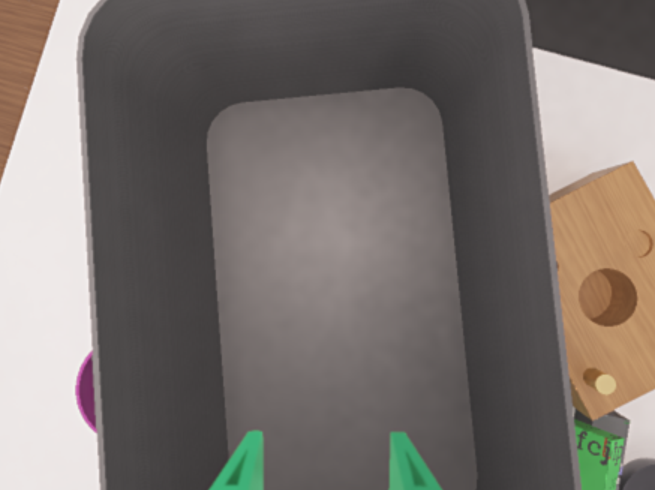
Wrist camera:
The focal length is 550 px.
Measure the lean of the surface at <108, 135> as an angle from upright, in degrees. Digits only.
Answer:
0
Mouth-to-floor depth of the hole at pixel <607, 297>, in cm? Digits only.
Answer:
4
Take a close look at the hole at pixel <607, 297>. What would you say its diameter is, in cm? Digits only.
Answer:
5
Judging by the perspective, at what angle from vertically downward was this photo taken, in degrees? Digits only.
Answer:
3
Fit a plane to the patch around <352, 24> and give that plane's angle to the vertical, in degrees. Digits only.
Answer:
0
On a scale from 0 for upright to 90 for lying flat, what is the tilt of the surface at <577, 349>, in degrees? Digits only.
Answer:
90
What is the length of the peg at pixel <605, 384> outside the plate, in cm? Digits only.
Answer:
2
